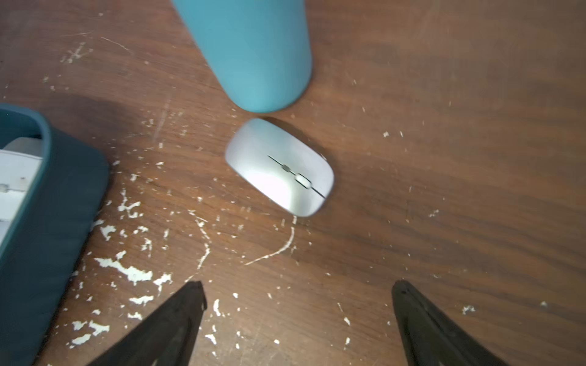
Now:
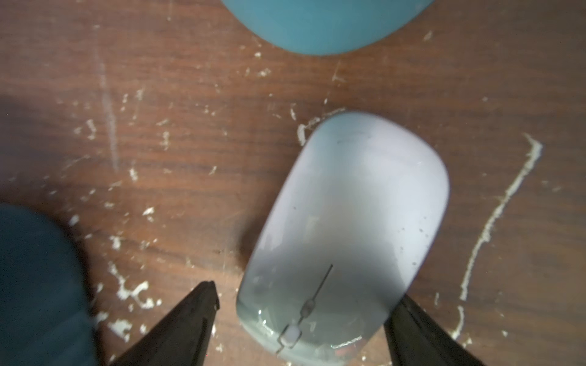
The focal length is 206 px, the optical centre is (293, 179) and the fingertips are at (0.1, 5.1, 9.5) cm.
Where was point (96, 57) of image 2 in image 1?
[168, 97]
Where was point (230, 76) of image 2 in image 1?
[220, 115]
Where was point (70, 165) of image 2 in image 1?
[130, 136]
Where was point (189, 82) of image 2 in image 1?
[203, 113]
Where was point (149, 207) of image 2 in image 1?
[160, 161]
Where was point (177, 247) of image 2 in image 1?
[166, 183]
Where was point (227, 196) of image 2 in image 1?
[202, 161]
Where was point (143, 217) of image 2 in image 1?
[155, 166]
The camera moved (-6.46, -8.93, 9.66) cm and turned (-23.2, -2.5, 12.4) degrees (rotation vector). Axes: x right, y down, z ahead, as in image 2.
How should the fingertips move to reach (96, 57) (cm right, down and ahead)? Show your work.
Same point in image 1: (168, 97)
Lens distortion: small, but non-square pixels can throw off triangulation
Depth by eye ≈ 10.4 cm
Right of the camera ≈ -10.0 cm
Down from the camera ≈ -5.8 cm
Offset = (right, down, depth) − fingertips = (-10.0, -5.8, 10.4) − (0.1, 5.1, 9.5) = (-10.1, -10.9, 0.9) cm
Between the fingers? no
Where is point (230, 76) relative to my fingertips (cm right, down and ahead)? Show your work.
Same point in image 1: (220, 115)
Lens distortion: small, but non-square pixels can throw off triangulation
Depth by eye ≈ 9.3 cm
Right of the camera ≈ -2.8 cm
Down from the camera ≈ -4.3 cm
Offset = (right, down, depth) − fingertips = (-2.8, -4.3, 9.3) − (0.1, 5.1, 9.5) = (-2.9, -9.4, -0.2) cm
Between the fingers? no
